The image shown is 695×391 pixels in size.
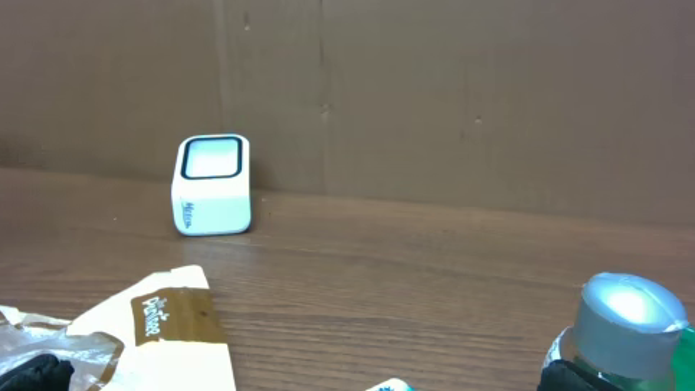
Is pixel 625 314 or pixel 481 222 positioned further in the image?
pixel 481 222

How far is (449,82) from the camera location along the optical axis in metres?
0.566

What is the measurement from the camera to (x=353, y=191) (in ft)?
2.131

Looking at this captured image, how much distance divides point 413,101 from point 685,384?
416 mm

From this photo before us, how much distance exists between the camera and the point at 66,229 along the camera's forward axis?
1.811ft

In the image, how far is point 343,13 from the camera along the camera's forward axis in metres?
0.562

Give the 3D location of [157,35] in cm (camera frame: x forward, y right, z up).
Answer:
(62.5, -25.9, 21.9)

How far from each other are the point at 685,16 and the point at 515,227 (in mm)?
268

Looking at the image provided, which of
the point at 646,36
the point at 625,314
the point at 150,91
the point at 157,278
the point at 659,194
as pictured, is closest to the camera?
the point at 625,314

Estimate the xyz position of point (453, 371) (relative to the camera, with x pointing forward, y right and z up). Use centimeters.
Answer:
(34.8, 7.9, -13.1)

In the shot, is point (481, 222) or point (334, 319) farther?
point (481, 222)

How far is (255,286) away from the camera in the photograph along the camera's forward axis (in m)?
0.446

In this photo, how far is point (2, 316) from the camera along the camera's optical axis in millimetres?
347

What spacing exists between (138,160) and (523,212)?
0.565 m

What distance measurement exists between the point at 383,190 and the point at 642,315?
48.6cm

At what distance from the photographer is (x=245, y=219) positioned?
1.767ft

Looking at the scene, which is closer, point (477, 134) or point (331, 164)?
point (477, 134)

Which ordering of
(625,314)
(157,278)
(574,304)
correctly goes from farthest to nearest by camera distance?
(574,304) > (157,278) > (625,314)

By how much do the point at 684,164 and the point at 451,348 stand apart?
37.6 cm

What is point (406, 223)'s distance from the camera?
1.893ft

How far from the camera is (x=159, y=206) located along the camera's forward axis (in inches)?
24.35

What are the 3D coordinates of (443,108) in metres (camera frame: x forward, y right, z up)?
(0.578, 0.116, 0.105)

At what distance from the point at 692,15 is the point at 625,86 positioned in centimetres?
8.3
